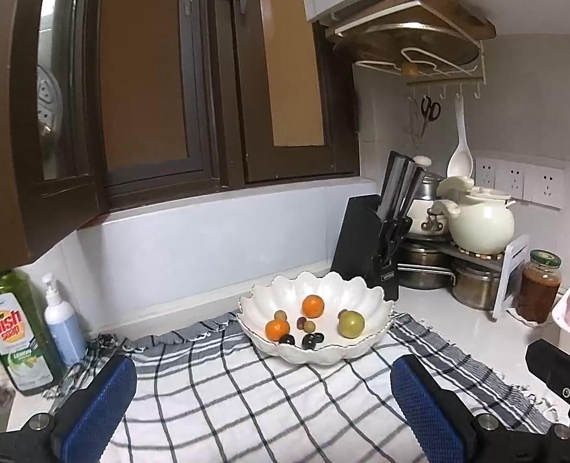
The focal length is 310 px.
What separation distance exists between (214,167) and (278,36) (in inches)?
15.42

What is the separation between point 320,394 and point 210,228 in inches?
15.06

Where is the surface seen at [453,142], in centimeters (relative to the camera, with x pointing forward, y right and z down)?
(65.8, 41.3, -22.8)

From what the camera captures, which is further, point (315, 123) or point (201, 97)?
point (315, 123)

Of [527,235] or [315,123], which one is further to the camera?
[315,123]

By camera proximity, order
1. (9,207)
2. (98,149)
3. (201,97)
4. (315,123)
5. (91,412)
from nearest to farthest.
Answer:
1. (91,412)
2. (9,207)
3. (98,149)
4. (201,97)
5. (315,123)

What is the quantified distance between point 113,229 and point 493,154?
889mm

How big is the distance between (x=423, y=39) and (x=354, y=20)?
0.540 feet

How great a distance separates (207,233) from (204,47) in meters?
0.462

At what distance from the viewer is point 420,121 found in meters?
0.727

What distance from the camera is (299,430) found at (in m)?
0.340

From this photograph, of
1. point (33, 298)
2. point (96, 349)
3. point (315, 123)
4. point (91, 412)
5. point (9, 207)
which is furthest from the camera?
point (315, 123)

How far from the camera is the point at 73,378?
15.79 inches

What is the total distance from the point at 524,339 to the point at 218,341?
625mm

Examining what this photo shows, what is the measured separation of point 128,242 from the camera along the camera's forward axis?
53.1 cm

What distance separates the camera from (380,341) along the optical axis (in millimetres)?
525

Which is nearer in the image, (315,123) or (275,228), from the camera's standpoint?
(275,228)

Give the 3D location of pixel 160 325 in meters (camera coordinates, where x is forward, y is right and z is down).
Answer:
(0.572, -0.253, 0.187)

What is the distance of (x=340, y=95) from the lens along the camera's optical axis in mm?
804

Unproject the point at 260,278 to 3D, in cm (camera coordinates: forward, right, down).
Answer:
(70.1, -5.7, 10.8)

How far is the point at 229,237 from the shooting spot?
64.2 centimetres

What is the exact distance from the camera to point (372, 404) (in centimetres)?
37.5

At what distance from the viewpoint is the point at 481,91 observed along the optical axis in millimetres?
634
